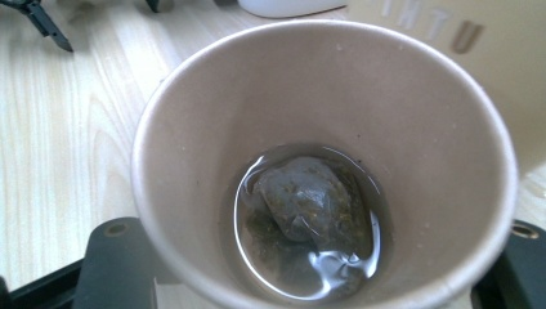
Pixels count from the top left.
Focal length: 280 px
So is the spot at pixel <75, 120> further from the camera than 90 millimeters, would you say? yes
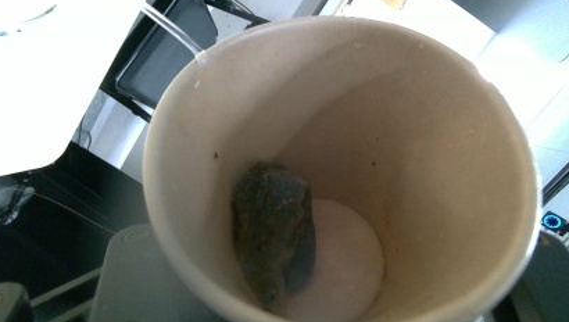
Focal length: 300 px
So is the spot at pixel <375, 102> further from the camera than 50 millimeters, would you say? yes
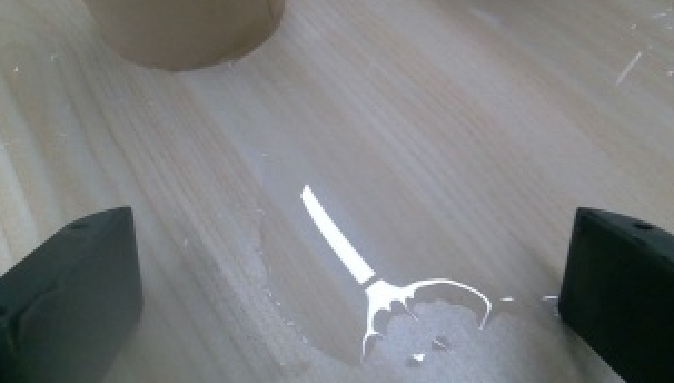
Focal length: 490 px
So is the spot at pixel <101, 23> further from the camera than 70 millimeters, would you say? yes
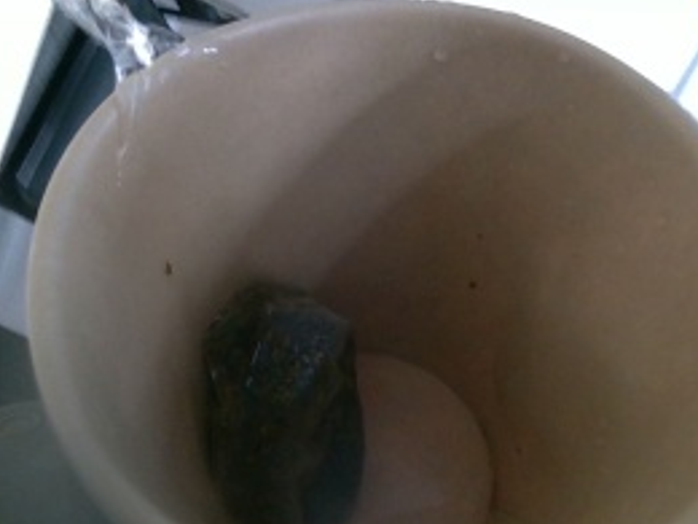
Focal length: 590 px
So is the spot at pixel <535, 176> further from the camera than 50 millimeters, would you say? yes
